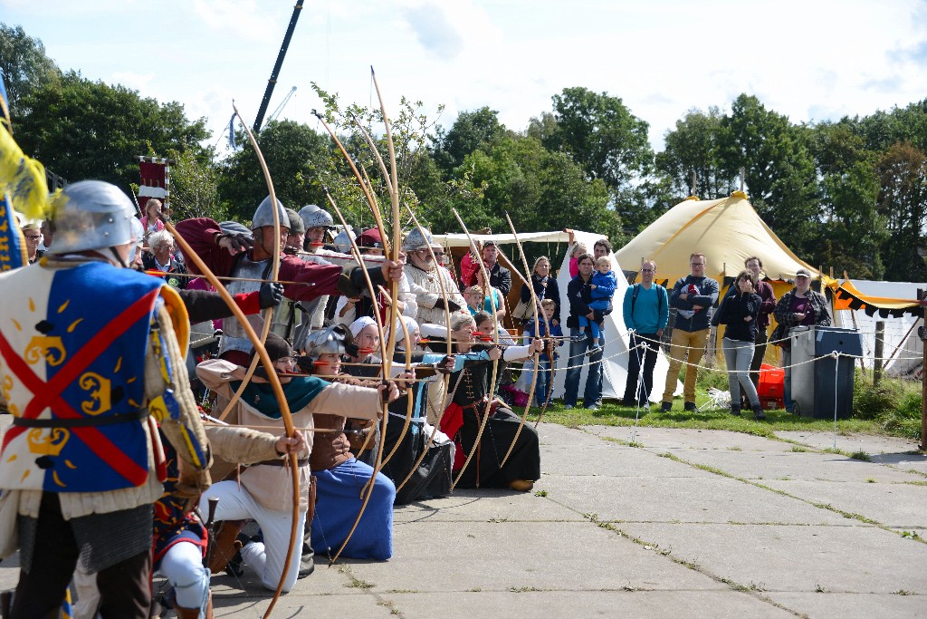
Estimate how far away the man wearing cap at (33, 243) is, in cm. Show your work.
Endpoints: (30, 223), (36, 260)
True size ≈ 27.7 cm
Size in the image = √((36 − 30)² + (260 − 223)²) = 37 px
Focal length ≈ 1010 px
Depth = focal length × true size ÷ size in the image = 1010 × 27.7 ÷ 37 = 756.1 cm
